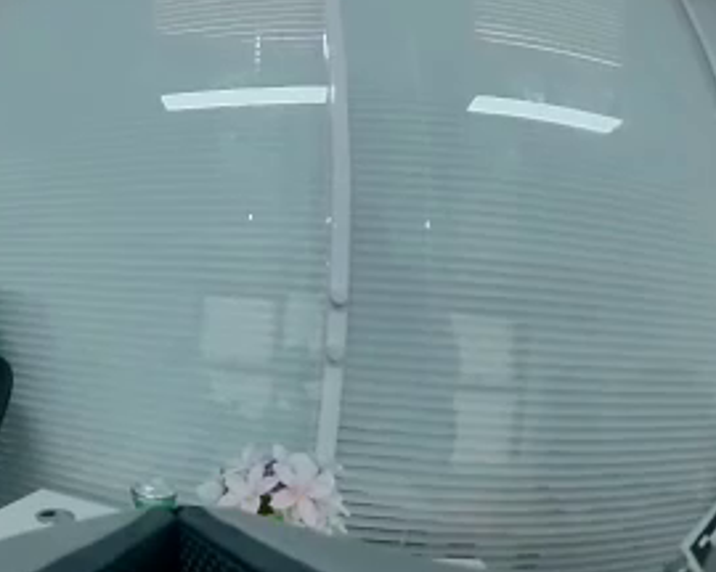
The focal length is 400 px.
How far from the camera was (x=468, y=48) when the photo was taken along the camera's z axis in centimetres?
88.9

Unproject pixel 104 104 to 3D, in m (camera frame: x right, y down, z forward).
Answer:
(-0.527, -0.433, 0.738)

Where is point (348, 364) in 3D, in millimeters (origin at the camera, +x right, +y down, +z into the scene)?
(-13, 136, 723)

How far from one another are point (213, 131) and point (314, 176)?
0.228 m

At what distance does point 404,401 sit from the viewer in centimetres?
73.1

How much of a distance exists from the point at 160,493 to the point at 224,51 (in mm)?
887

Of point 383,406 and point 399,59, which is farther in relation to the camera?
point 399,59

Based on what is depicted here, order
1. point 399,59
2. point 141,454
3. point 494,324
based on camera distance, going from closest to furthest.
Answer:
point 141,454 < point 494,324 < point 399,59

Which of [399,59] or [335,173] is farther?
[399,59]

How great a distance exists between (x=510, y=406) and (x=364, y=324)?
1.022ft

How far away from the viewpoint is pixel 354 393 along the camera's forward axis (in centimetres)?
71.6

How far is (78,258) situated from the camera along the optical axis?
2.204ft

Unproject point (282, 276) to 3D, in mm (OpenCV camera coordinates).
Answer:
(-134, -18, 734)

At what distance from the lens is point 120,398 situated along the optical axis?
645 mm

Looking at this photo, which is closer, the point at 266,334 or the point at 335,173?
the point at 266,334

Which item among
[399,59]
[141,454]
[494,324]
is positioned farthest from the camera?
[399,59]

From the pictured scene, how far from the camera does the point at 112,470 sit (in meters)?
0.619

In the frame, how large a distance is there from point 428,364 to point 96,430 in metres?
0.641

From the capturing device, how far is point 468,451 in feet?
2.425

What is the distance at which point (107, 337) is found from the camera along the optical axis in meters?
0.658

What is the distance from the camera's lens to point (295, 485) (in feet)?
1.383

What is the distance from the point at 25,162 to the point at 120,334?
1.628ft

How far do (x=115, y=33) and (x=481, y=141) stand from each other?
86.7cm
